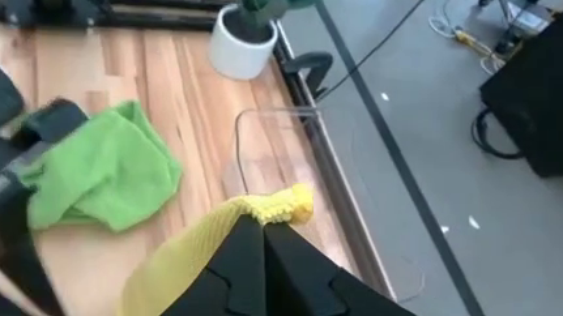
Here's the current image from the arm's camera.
Camera-to-pixel column 433, row 146 range, in feet?
7 ft.

Note to self: check how much farther pixel column 499, row 176 is from the camera than pixel column 192, row 137. Measure in feet.
5 ft.

Can you estimate how far pixel column 417, row 5 is from pixel column 433, row 146, in feet?
4 ft.

Pixel column 416, row 38 is less than 4.1 ft from camera, true?
No.

What's the length of the vector from pixel column 422, row 68 to pixel column 192, row 137, in feet?
7 ft.

What depth does the camera see pixel column 422, row 68 at, in feet?
9 ft.

Now determine: pixel column 417, row 5 or pixel column 35, row 132, which is farther from the camera?
Pixel column 417, row 5.

How far does pixel column 35, row 132 sit from pixel column 416, row 38, in feet?
9 ft.

